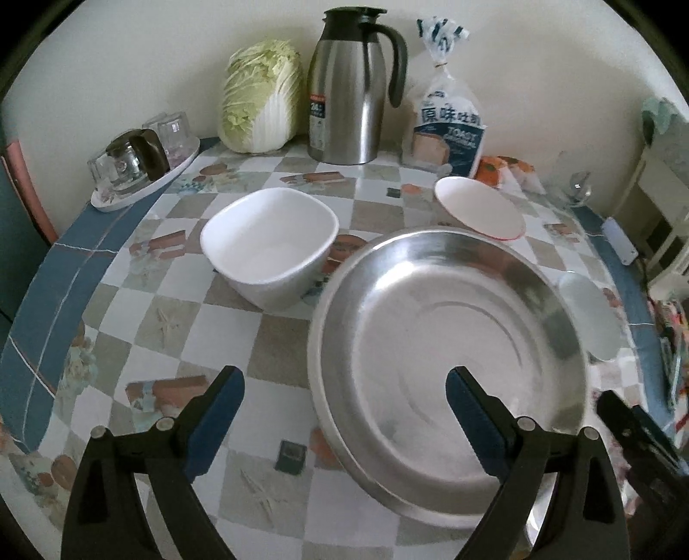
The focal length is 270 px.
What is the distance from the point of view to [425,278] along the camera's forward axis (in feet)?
0.733

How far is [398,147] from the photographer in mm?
452

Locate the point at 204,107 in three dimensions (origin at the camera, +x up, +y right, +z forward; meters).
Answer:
(0.411, -0.304, 0.406)

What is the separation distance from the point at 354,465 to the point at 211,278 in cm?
22.1

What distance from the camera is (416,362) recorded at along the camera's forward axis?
18.1cm

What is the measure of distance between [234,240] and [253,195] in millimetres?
47

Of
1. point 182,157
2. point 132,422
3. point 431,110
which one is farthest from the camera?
point 182,157

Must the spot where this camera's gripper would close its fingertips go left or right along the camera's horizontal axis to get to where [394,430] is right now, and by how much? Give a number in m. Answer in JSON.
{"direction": "right", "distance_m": 0.033}

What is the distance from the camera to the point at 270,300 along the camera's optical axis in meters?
0.207

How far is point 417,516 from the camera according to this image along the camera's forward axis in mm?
96

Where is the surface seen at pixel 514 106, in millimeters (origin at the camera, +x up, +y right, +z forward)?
(376, 340, 339)

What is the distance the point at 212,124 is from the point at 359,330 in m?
0.568

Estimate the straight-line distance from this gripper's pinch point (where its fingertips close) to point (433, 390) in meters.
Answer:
0.081

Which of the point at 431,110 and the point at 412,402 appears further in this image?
the point at 431,110

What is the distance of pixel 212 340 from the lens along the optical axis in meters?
0.211

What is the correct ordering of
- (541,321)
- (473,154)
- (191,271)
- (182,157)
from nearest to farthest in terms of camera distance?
(541,321) → (191,271) → (473,154) → (182,157)

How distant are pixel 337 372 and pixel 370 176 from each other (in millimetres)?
314

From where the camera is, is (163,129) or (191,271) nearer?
(191,271)

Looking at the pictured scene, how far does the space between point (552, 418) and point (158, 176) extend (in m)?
0.616

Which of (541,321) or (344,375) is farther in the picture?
(541,321)

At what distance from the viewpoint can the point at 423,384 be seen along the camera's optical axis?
17.1 cm

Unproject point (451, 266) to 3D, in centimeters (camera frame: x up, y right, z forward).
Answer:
(2.7, 9.8, 22.7)

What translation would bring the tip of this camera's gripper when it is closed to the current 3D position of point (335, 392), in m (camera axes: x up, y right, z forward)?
(-0.023, -0.005, 0.020)

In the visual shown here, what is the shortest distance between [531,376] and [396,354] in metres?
0.128

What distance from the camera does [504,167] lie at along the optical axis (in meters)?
0.373

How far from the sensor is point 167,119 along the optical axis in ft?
1.149

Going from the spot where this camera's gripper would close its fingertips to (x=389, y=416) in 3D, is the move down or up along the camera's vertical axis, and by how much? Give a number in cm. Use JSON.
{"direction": "down", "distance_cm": 4.3}
